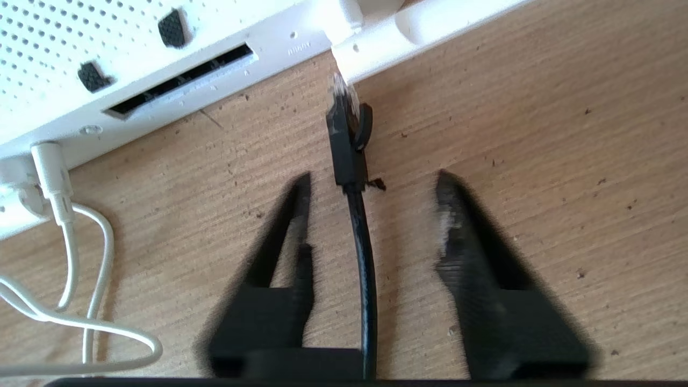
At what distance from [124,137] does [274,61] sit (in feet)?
0.223

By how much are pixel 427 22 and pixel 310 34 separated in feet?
0.128

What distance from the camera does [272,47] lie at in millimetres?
117

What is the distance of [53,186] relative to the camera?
12.0cm

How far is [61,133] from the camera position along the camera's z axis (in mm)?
118

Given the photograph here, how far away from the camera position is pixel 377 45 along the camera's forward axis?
0.101m

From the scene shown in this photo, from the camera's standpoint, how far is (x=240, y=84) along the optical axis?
133 millimetres

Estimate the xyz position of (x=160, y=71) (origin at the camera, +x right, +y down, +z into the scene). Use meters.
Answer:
(-0.056, -0.039, 0.106)

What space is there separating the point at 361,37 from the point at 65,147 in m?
0.113

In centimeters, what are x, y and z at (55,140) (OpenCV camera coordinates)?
(-10.1, -2.0, 12.1)

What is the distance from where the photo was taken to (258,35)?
0.353ft

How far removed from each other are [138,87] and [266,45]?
42 millimetres

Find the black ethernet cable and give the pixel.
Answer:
[363,252]

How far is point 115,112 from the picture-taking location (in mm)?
121

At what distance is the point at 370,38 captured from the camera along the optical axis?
0.331 feet
